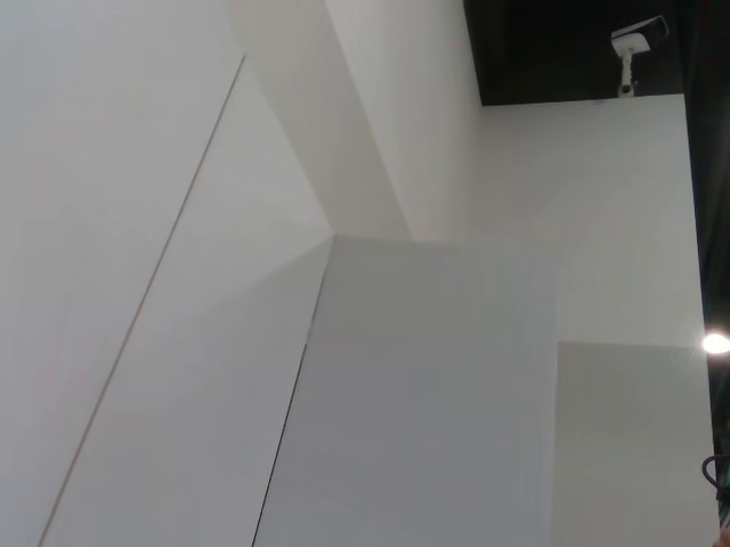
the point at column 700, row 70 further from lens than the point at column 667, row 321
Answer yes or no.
yes

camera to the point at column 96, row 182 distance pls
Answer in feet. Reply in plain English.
Around 2.1 feet.

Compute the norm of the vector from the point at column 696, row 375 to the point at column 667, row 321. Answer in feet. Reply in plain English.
They're about 0.6 feet apart.

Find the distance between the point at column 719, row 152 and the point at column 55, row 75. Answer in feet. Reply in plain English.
Just about 11.6 feet.

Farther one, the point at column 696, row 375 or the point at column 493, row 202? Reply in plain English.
The point at column 493, row 202 sits farther back.

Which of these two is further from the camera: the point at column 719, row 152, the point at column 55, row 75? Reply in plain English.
The farther one is the point at column 719, row 152.

